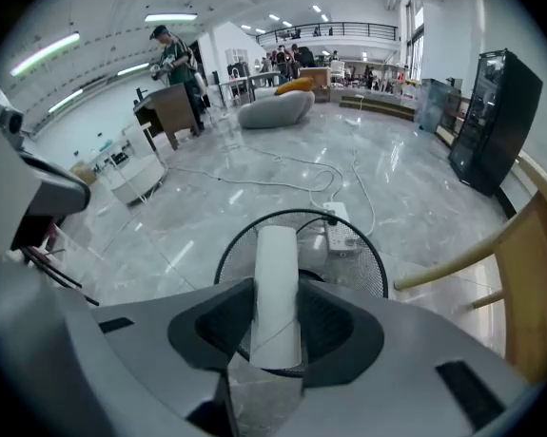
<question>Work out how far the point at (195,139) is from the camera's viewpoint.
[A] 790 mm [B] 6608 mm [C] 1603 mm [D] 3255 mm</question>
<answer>C</answer>
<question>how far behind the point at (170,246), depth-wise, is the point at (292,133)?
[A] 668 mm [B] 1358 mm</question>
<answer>A</answer>
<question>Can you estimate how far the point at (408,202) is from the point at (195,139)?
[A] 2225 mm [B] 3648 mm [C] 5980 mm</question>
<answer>A</answer>
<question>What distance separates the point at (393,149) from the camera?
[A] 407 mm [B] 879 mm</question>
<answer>B</answer>
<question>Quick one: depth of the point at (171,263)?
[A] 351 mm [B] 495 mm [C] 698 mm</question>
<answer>B</answer>
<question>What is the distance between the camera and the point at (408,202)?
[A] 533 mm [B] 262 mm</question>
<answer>A</answer>
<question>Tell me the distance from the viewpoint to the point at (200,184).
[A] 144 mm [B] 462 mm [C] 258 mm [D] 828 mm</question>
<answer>D</answer>
